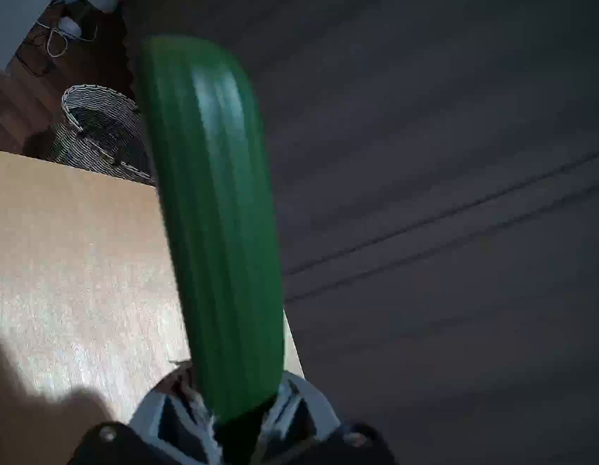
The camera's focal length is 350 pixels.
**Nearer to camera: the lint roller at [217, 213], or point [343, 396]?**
the lint roller at [217, 213]

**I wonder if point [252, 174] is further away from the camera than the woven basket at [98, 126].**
no

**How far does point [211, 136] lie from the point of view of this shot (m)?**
Close to 0.069 meters.

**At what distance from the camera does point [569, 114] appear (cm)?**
87.5 centimeters.

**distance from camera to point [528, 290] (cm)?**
Around 90.1 centimeters.

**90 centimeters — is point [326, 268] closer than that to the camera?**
no

